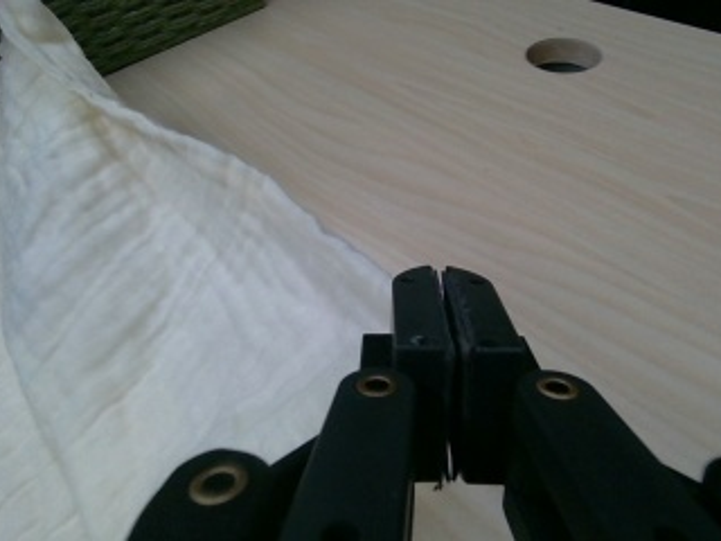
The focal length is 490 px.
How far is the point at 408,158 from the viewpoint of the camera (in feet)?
0.882

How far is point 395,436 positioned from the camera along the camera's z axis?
0.060 metres

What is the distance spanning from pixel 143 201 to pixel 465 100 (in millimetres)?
192

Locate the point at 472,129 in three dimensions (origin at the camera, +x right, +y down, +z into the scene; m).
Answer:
(0.065, -0.081, 0.279)

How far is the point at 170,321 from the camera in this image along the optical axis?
0.194 meters

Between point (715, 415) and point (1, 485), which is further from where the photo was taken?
point (1, 485)

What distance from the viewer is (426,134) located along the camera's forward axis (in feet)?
0.923

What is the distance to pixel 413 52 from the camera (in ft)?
1.128

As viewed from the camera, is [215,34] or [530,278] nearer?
[530,278]

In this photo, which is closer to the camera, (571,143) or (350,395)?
(350,395)

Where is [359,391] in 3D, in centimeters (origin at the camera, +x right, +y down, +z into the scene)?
(0.0, 1.7, 7.0)

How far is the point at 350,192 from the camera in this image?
0.848 ft

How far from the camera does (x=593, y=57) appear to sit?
1.050 ft

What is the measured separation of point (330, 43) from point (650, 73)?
221 millimetres

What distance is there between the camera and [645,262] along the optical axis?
20.3cm

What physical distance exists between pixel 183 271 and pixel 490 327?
0.156 meters

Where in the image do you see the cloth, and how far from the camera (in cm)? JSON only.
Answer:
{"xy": [127, 339], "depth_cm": 19.3}

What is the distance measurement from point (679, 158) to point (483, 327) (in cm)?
22.6
